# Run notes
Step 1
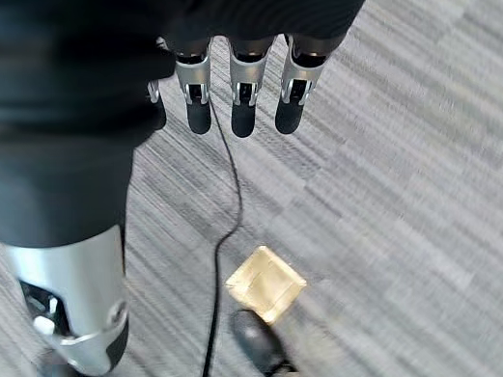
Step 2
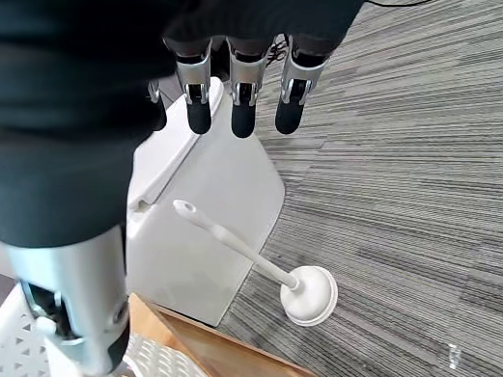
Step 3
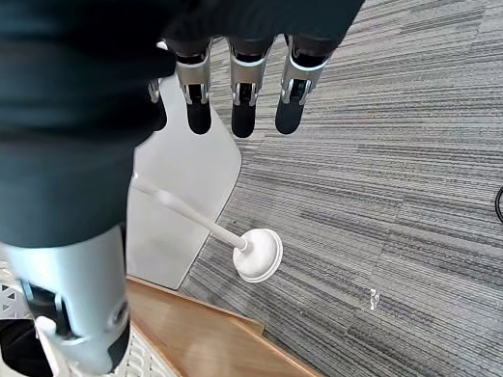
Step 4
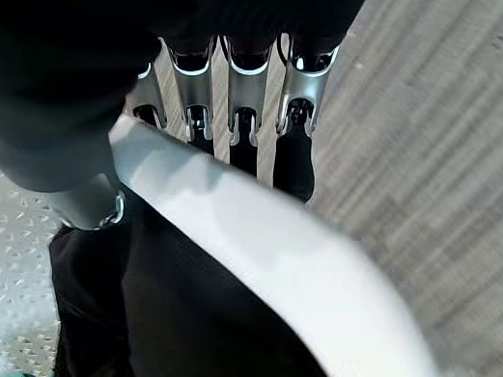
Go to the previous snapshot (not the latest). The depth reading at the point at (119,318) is 0.072 m.
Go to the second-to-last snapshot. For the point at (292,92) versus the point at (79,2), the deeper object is the point at (292,92).
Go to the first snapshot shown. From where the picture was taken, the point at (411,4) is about 0.766 m away.
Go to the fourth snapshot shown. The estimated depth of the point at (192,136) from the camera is 0.157 m.
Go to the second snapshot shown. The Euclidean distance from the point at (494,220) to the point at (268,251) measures 0.501 m.
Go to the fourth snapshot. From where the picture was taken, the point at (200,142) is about 0.151 m away.
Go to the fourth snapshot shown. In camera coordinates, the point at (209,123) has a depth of 0.147 m.
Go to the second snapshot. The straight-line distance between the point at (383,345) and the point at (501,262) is 0.245 m.
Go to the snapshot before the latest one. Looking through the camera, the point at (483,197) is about 0.573 m away.
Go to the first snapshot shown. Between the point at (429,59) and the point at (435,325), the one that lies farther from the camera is the point at (429,59).
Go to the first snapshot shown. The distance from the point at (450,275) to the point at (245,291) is 0.379 m.
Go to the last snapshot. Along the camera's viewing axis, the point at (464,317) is 0.645 m out.
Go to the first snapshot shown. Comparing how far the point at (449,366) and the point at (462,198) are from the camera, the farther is the point at (462,198).
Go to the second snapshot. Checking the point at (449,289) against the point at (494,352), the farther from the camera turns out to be the point at (449,289).
